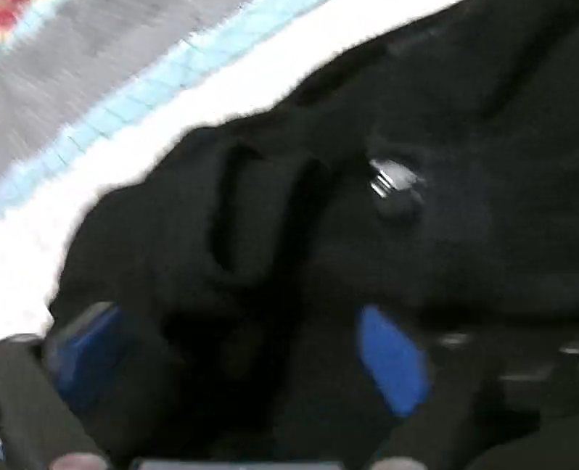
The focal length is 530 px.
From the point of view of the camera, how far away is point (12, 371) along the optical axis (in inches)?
3.08

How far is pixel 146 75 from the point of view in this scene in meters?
0.590

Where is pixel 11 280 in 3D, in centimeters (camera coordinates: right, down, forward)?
(-29.1, 5.3, 52.5)

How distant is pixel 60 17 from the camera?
2.377 ft

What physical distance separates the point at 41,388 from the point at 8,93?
86.0 centimetres

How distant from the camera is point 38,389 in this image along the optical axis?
2.92 inches

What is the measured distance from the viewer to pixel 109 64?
2.192 feet

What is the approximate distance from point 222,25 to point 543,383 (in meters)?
0.519

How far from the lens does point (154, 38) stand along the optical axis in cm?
62.4

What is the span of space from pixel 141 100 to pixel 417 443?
54.8cm

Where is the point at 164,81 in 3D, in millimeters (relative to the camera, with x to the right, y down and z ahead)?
(-129, -159, 542)

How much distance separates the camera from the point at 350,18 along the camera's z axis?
38.4 cm

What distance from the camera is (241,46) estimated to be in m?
0.482

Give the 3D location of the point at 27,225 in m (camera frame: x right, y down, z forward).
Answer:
(-0.300, -0.006, 0.581)

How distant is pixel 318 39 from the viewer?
399 mm

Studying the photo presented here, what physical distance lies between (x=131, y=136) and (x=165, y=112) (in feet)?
0.149
